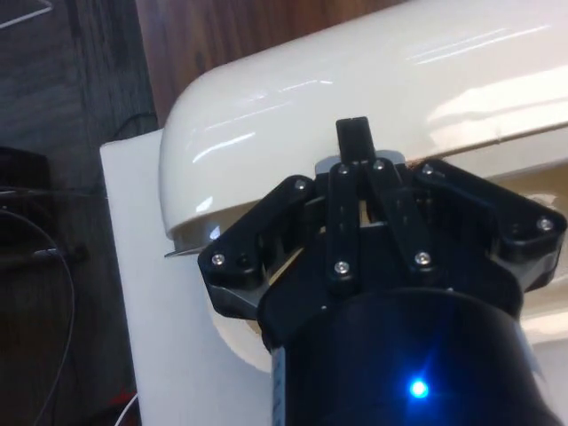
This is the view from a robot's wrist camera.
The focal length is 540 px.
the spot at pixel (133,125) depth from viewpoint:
1.536 m
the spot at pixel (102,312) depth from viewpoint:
1.520 m
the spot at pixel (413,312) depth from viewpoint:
0.127 m
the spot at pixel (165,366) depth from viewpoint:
0.605 m
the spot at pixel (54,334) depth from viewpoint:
1.585 m
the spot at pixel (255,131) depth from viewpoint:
0.299 m
